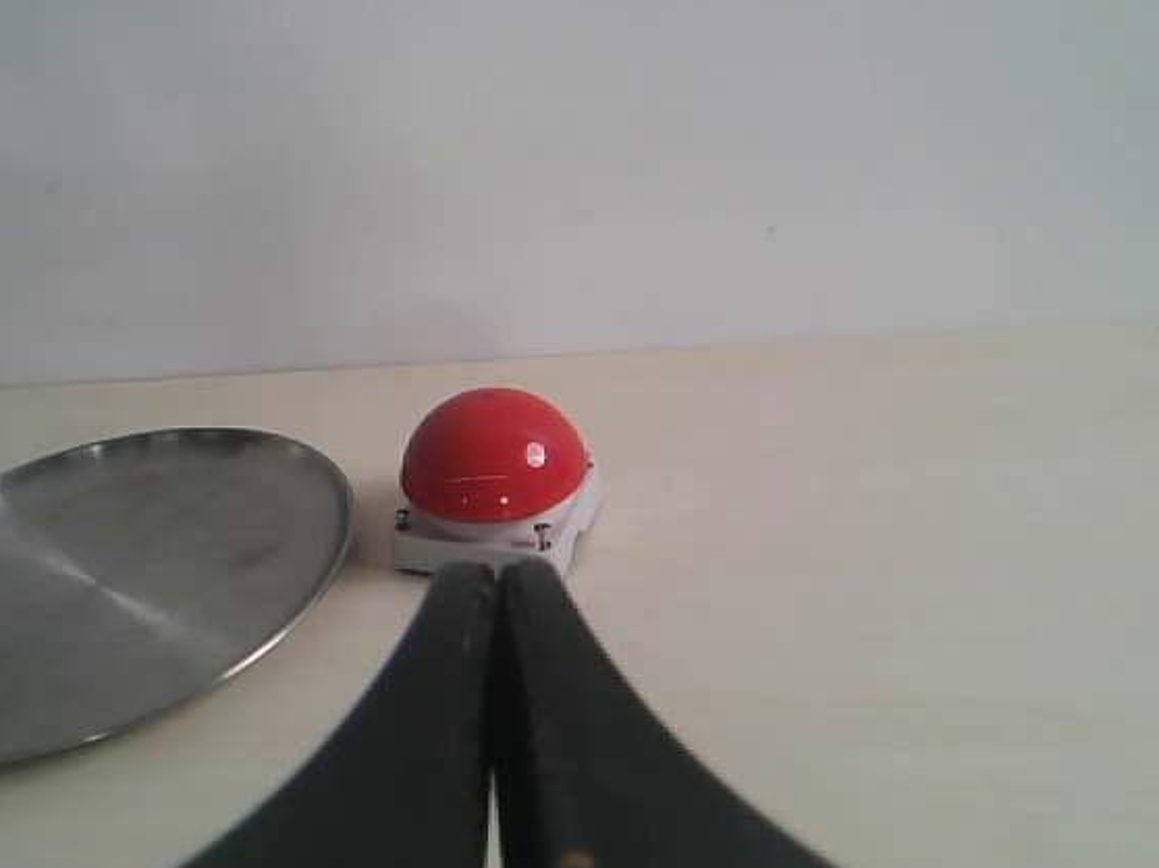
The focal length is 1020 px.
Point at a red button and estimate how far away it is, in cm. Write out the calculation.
Location: (497, 455)
Edges: (403, 455), (586, 455)
Size in the image = 586 - 403 = 183 px
True size ≈ 8.7 cm
Distance = focal length × true size / size in the image = 1020 × 8.7 / 183 = 48.5 cm
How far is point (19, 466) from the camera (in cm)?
59.4
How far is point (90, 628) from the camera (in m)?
0.48
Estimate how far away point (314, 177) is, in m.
0.67
